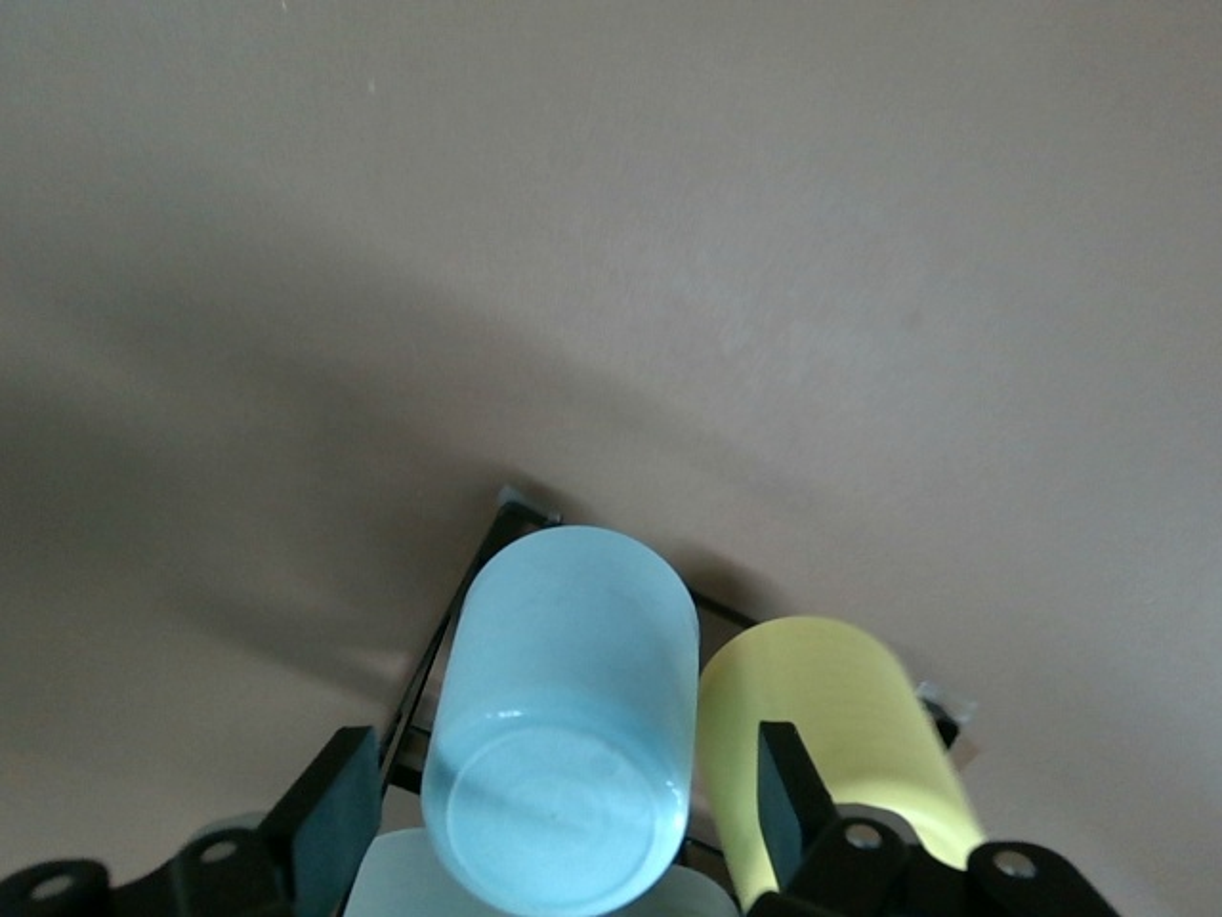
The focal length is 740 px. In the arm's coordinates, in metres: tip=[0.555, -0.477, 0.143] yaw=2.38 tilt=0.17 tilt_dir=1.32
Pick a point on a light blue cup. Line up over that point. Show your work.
Light blue cup: pixel (558, 772)
Spot straight below the gripper: (570, 746)
Error right in the image ~ -0.003 m
Error up in the image ~ -0.001 m
Image right, in the arm's axes = (cos(yaw), sin(yaw)) = (cos(2.38), sin(2.38)) = (-0.724, 0.690)
Image up, in the arm's axes = (-sin(yaw), cos(yaw)) = (-0.690, -0.724)
Move = error right * image right + error up * image up = -0.003 * (-0.724, 0.690) + (-0.001) * (-0.690, -0.724) = (0.003, -0.001) m
Target = tip + move = (0.555, -0.477) + (0.003, -0.001) = (0.558, -0.478) m
Distance to move = sqrt(0.003**2 + (-0.001)**2) = 0.003 m
Lined up already (within 0.02 m)? 0.003 < 0.02, so yes
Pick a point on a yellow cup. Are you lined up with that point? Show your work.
Yellow cup: pixel (816, 673)
Spot straight below the gripper: (570, 746)
Error right in the image ~ 0.073 m
Error up in the image ~ -0.012 m (measured parallel to the ground, though from here the point appears above the landing spot)
Image right, in the arm's axes = (cos(yaw), sin(yaw)) = (cos(2.38), sin(2.38)) = (-0.724, 0.690)
Image up, in the arm's axes = (-sin(yaw), cos(yaw)) = (-0.690, -0.724)
Move = error right * image right + error up * image up = 0.073 * (-0.724, 0.690) + (-0.012) * (-0.690, -0.724) = (-0.045, 0.059) m
Target = tip + move = (0.555, -0.477) + (-0.045, 0.059) = (0.510, -0.418) m
Distance to move = sqrt((-0.045)**2 + 0.059**2) = 0.074 m
Lined up (within 0.02 m)? 0.074 >= 0.02, so no
